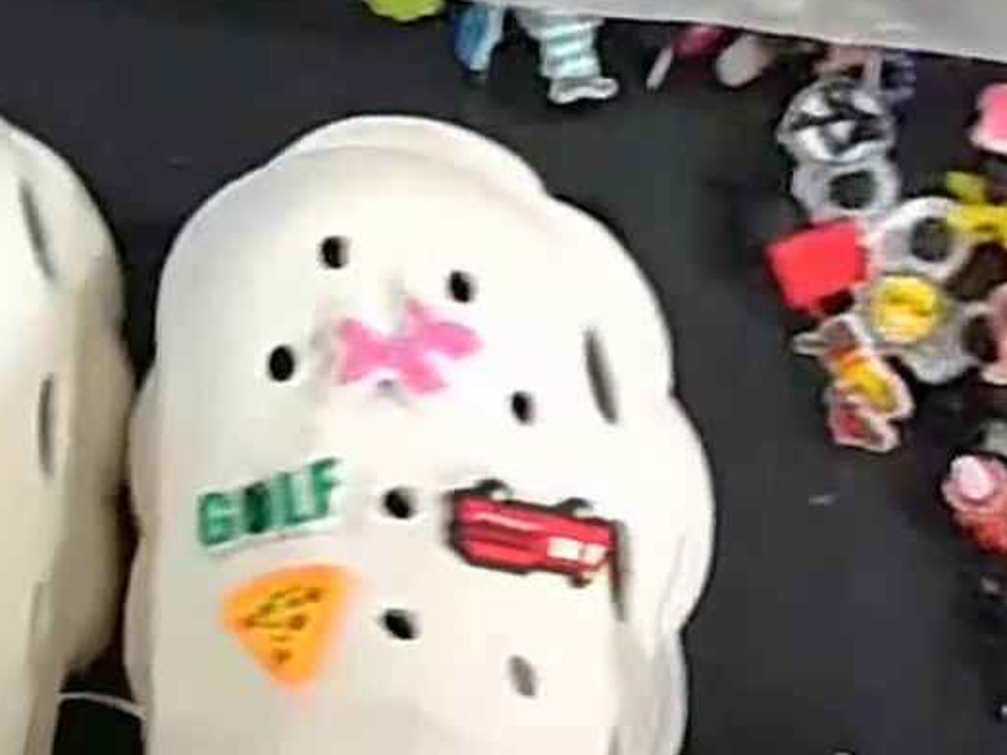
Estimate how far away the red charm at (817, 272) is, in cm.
35.5
